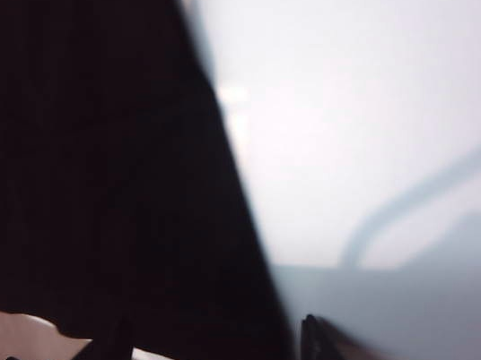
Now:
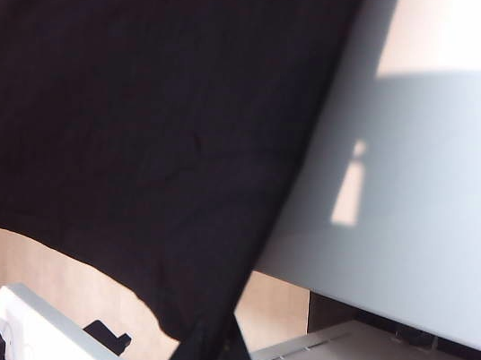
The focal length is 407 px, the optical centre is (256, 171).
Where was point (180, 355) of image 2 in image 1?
on the gripper
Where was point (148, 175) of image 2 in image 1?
out of view
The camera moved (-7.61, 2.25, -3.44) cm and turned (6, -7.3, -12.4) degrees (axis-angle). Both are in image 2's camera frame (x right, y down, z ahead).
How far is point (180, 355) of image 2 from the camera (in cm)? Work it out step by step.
Match in image 1: it moves with the camera, so can't triangulate
Depth by eye ≈ 8.1 cm
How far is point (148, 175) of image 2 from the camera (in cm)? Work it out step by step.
Match in image 1: out of view, so can't triangulate
Depth by eye ≈ 26.3 cm
